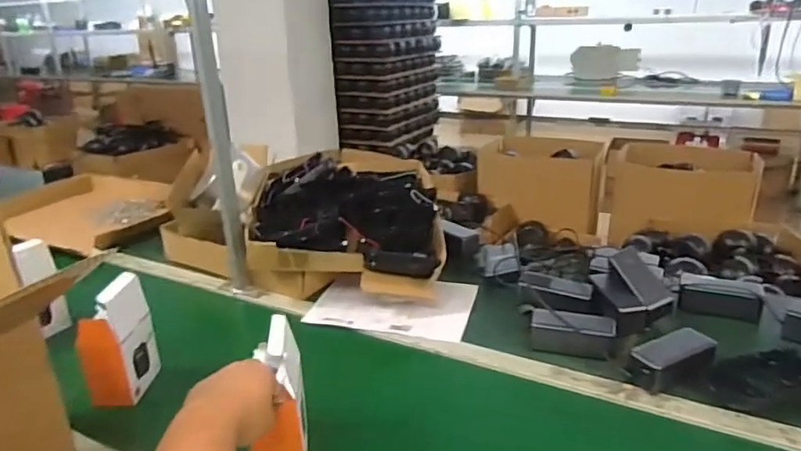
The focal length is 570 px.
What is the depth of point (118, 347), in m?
0.84
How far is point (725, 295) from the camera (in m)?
1.00
